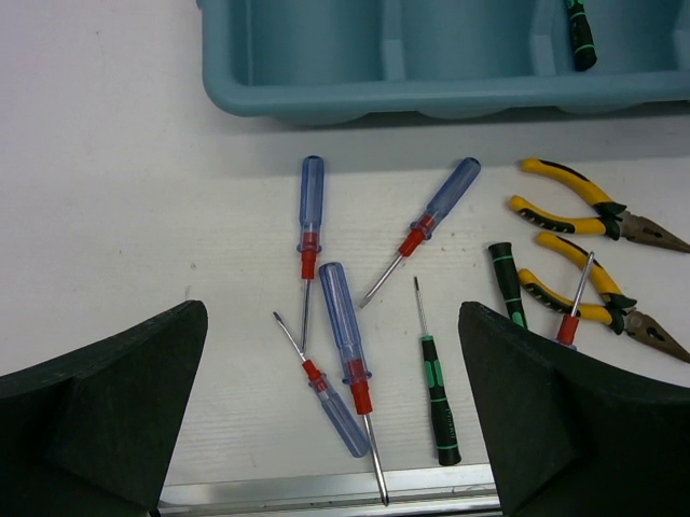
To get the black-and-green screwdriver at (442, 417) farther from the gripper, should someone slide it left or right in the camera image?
Right.
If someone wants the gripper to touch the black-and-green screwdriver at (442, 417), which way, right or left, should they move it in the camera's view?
Right.
